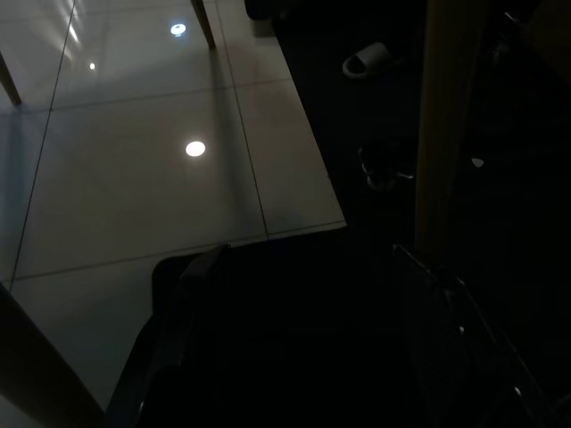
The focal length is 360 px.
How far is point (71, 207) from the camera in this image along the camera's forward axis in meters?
0.901

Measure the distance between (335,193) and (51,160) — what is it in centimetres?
78.9

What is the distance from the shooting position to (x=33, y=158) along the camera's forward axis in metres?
0.989

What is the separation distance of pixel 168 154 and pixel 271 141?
297mm

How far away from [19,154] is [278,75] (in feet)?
2.695

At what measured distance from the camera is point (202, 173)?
97.3 centimetres

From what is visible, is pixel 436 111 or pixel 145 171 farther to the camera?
pixel 145 171

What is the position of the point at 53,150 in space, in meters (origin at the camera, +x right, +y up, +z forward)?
(-0.668, 0.178, 1.008)

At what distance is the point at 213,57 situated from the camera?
1.278 meters

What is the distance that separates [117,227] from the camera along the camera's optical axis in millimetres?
874

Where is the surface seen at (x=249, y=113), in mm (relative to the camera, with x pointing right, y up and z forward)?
(-118, 309, 1112)

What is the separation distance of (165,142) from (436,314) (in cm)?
105.5

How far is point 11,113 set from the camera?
1.094 m

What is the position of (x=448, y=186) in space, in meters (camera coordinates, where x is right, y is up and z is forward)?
(0.211, 0.034, 0.466)

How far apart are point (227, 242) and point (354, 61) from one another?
78.5 cm

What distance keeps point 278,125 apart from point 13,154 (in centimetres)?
75.7

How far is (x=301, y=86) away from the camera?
118.9cm

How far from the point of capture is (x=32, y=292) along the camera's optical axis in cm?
78.5

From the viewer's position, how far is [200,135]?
105.2 centimetres

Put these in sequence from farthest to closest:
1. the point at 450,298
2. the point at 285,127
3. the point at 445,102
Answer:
the point at 285,127 → the point at 445,102 → the point at 450,298

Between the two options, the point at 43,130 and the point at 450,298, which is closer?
the point at 450,298

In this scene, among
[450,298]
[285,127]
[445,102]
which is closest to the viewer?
[450,298]

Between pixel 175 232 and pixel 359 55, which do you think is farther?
pixel 359 55
